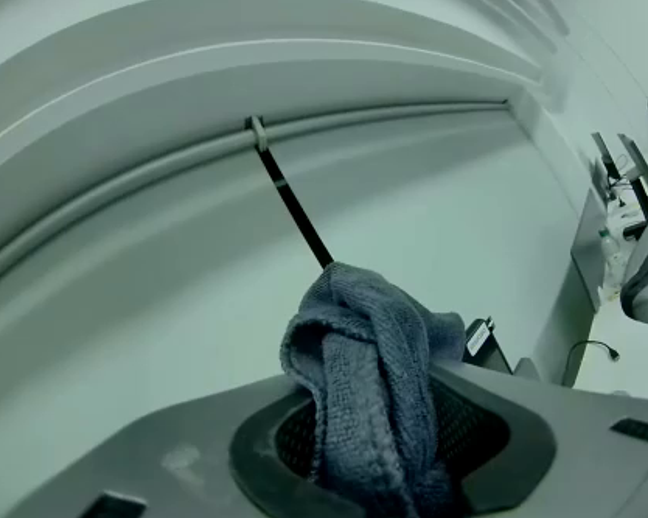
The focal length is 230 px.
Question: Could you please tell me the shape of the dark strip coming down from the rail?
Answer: Long, thin and straight

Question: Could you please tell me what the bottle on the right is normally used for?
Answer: It is normally used for holding liquid.

Question: How far into the scene is point (x=224, y=332), counting from the camera? (in cm)
Answer: 47.5

Question: Which has more distance from the camera: the bunched blue-grey cloth at (x=364, y=386) or point (x=479, y=212)?
Answer: point (x=479, y=212)

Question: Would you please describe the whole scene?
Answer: A bunched blue-grey cloth sits in front of a dark opening in a grey surface near the bottom of the view. Behind it is a plain pale area with a long rail running across, and a dark strip comes down from the rail. On the right, there is a cluttered area with a bottle, a cable and some dark objects.

Question: How much further from the camera does point (x=550, y=349) appear to be than point (x=327, y=402)? (in cm)
Answer: 54.6

